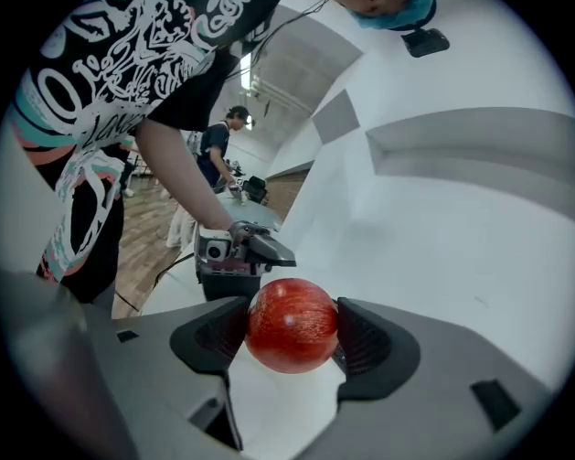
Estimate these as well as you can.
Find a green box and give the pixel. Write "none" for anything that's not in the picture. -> none
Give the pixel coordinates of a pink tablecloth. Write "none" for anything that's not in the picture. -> none
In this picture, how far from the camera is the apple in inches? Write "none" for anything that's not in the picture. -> around 2.8 in
